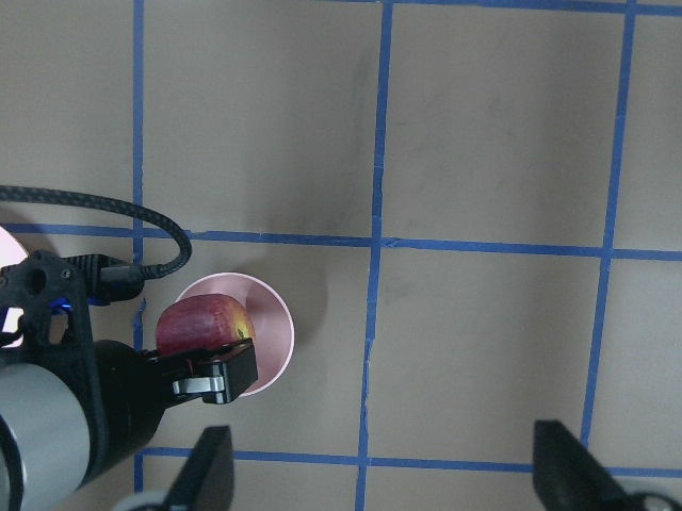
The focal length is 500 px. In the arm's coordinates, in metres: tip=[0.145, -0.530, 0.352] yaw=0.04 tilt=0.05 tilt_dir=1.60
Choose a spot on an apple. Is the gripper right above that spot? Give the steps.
Apple: pixel (204, 320)
Spot straight below the gripper: (358, 293)
Error right in the image ≈ -0.115 m
Error up in the image ≈ 0.003 m
Image right, in the arm's axes = (cos(yaw), sin(yaw)) = (cos(0.04), sin(0.04)) = (0.999, 0.040)
Image up, in the arm's axes = (-sin(yaw), cos(yaw)) = (-0.040, 0.999)
Move = error right × image right + error up × image up = -0.115 × (0.999, 0.040) + 0.003 × (-0.040, 0.999) = (-0.115, -0.002) m
Goal = tip + move = (0.145, -0.530) + (-0.115, -0.002) = (0.030, -0.532) m
Distance to move = √((-0.115)² + (-0.002)²) = 0.115 m
Lined up (within 0.02 m)? 0.115 ≥ 0.02, so no
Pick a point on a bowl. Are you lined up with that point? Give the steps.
Bowl: pixel (272, 331)
Spot straight below the gripper: (358, 293)
Error right in the image ≈ -0.091 m
Error up in the image ≈ -0.037 m
Image right, in the arm's axes = (cos(yaw), sin(yaw)) = (cos(0.04), sin(0.04)) = (0.999, 0.040)
Image up, in the arm's axes = (-sin(yaw), cos(yaw)) = (-0.040, 0.999)
Move = error right × image right + error up × image up = -0.091 × (0.999, 0.040) + (-0.037) × (-0.040, 0.999) = (-0.089, -0.041) m
Goal = tip + move = (0.145, -0.530) + (-0.089, -0.041) = (0.056, -0.571) m
Distance to move = √((-0.089)² + (-0.041)²) = 0.098 m
Lined up (within 0.02 m)? 0.098 ≥ 0.02, so no
